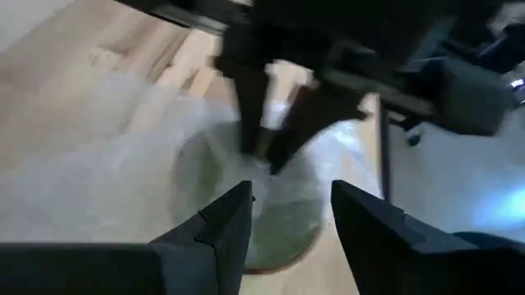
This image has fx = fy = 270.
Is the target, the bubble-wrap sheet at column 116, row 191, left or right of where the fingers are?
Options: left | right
left
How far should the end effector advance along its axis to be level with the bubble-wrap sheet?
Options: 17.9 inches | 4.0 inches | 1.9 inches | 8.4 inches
4.0 inches
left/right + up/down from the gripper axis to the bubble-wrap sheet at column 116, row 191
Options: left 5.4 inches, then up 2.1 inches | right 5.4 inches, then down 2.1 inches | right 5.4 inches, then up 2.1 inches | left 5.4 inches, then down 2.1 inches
left 5.4 inches, then down 2.1 inches
